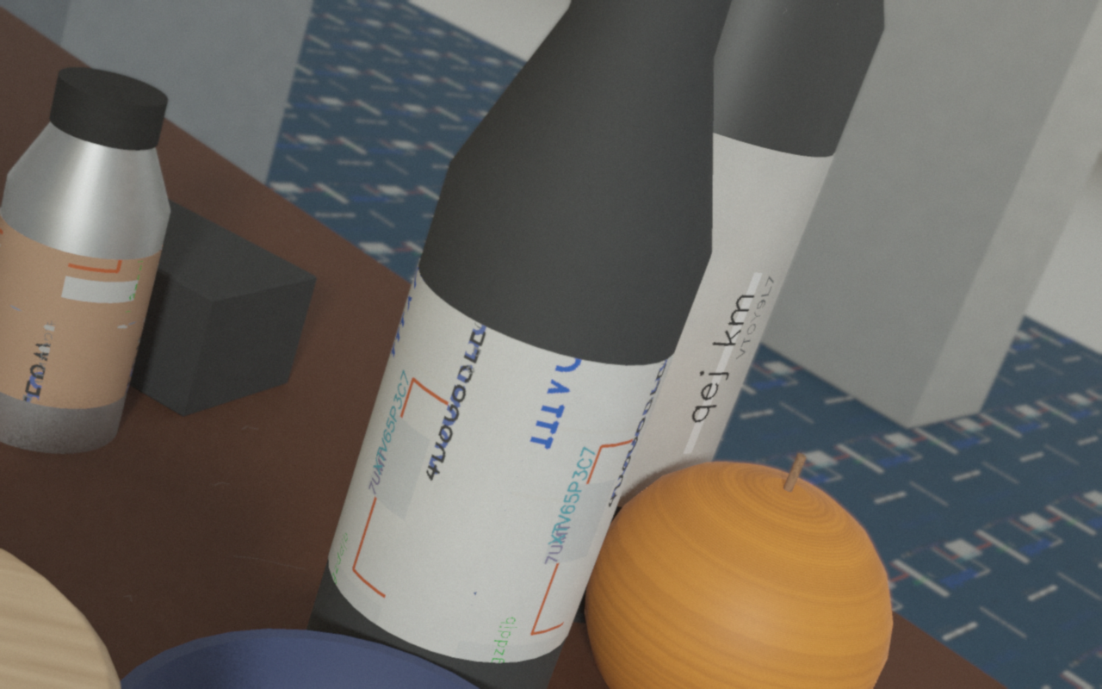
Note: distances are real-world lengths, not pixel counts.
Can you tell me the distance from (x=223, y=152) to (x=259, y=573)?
88.04 inches

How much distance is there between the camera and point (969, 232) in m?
3.142

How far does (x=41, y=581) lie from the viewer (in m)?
0.191

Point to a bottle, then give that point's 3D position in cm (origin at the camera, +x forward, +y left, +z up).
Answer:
[79, 261], at (40.6, 12.9, 2.3)

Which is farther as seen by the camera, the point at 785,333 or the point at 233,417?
the point at 785,333

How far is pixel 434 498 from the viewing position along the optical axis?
314mm

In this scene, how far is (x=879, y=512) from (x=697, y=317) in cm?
246.4

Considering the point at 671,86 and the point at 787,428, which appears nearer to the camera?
the point at 671,86

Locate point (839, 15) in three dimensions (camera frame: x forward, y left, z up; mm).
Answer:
(376, -74, 84)

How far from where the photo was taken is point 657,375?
0.316m

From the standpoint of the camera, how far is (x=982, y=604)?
2.546 metres

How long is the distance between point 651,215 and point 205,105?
2.295 m

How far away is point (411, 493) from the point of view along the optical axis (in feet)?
1.037

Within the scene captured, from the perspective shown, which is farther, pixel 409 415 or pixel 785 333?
pixel 785 333

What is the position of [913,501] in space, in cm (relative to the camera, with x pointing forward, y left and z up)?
(288.2, -70.7, -30.7)

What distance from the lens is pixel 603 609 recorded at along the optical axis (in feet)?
1.234

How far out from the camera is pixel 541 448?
1.008 feet

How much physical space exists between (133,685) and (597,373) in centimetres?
10.9
